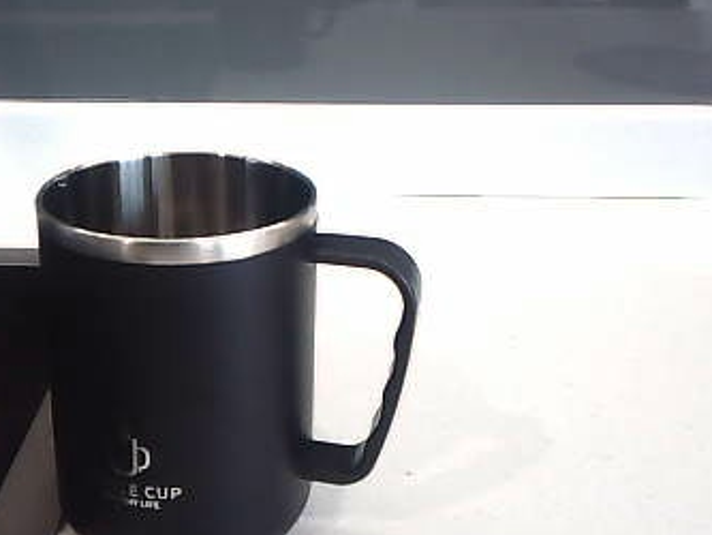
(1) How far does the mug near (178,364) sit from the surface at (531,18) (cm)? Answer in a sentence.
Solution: The distance from the surface at (531,18) to the mug near (178,364) is 43.8 cm.
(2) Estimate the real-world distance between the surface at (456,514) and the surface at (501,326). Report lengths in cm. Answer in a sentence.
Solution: The vector from the surface at (456,514) to the surface at (501,326) has a length of 14.7 cm.
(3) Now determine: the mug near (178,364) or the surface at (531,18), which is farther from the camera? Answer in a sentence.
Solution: Given the mug near (178,364) and the surface at (531,18), the farther one from the lens is the surface at (531,18).
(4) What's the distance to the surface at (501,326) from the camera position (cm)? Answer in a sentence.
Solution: In camera coordinates, the surface at (501,326) has a depth of 45.8 cm.
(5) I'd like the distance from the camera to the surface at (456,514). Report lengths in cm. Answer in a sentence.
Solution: The depth of the surface at (456,514) is 32.6 cm.
